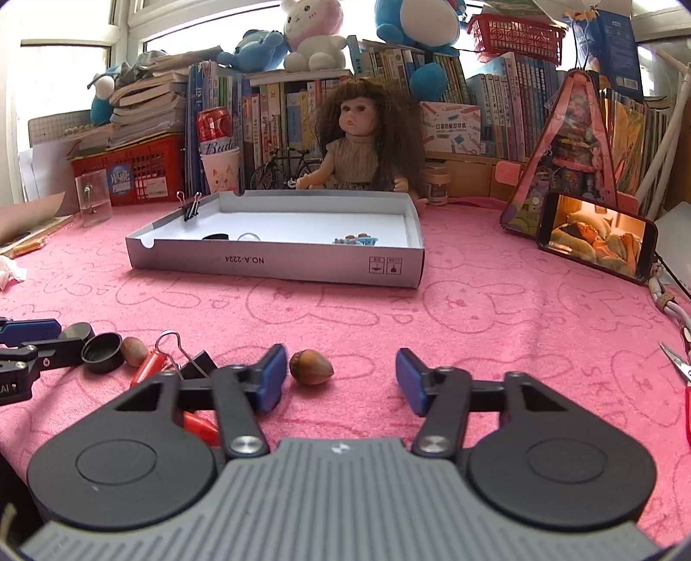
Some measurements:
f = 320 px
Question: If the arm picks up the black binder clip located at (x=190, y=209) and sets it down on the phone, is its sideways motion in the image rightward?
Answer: yes

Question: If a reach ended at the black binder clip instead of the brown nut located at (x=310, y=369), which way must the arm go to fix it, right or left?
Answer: right

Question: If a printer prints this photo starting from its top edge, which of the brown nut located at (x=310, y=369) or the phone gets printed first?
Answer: the phone

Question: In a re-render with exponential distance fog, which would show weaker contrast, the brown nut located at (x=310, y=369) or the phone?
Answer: the phone

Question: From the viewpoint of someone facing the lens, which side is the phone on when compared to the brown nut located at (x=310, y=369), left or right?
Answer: left

